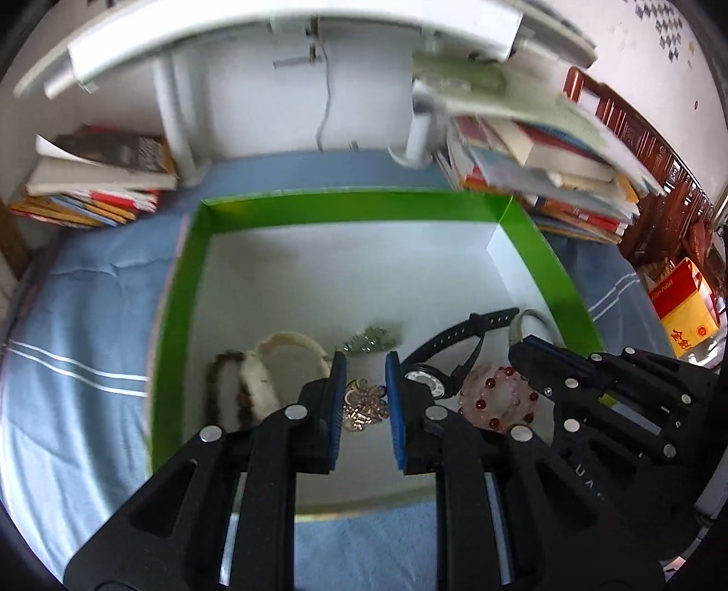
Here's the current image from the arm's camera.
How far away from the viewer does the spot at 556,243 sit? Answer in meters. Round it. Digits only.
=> 0.29
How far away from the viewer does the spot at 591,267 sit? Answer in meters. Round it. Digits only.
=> 0.28
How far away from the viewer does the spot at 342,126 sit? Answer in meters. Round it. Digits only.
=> 0.40
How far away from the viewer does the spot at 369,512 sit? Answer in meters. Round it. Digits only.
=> 0.13
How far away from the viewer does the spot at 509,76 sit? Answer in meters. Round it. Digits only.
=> 0.22
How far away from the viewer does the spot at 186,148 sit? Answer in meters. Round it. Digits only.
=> 0.30
